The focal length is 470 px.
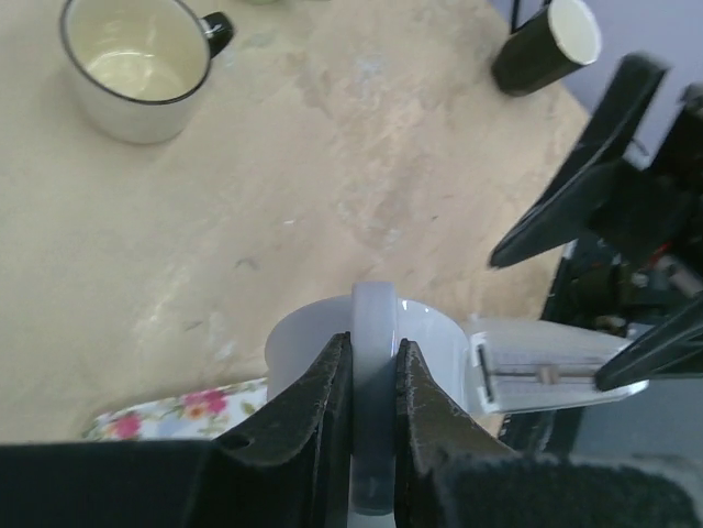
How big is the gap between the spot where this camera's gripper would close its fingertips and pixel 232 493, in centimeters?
10.6

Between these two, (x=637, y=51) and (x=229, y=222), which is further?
(x=637, y=51)

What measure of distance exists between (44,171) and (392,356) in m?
0.357

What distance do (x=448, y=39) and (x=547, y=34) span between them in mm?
124

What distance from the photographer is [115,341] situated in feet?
1.239

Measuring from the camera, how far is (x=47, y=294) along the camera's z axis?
1.195 feet

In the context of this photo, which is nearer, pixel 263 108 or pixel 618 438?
pixel 263 108

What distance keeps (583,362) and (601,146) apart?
0.703ft

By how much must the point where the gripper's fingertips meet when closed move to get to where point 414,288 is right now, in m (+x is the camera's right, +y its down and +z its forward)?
(0.060, 0.001, 0.351)

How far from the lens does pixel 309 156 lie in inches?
18.45

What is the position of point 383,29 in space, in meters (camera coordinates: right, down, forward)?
(0.037, -0.264, 0.531)

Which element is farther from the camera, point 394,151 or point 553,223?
point 394,151

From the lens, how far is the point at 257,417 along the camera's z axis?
8.6 cm

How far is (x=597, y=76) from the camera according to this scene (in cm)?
65.4

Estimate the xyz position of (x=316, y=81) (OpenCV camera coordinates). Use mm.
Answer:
(-34, -184, 485)

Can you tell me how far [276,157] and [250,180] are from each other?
35mm

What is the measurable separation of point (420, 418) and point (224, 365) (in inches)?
13.84

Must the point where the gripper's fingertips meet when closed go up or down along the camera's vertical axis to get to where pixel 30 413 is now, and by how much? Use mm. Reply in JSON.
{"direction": "down", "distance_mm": 78}

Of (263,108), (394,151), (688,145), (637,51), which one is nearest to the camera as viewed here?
(688,145)

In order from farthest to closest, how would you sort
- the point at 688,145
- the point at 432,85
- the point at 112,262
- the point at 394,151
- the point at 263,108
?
the point at 432,85
the point at 394,151
the point at 263,108
the point at 112,262
the point at 688,145

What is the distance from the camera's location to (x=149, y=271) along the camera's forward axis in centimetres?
39.5

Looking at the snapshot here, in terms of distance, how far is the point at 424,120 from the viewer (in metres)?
0.538

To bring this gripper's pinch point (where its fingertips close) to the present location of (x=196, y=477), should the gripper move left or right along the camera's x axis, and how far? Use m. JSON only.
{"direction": "left", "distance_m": 0.020}

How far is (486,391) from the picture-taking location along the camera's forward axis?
442 mm

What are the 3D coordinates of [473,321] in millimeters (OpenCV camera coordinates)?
(132, 62, 496)

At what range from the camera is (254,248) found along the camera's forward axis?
433 mm

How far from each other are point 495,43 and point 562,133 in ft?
0.513
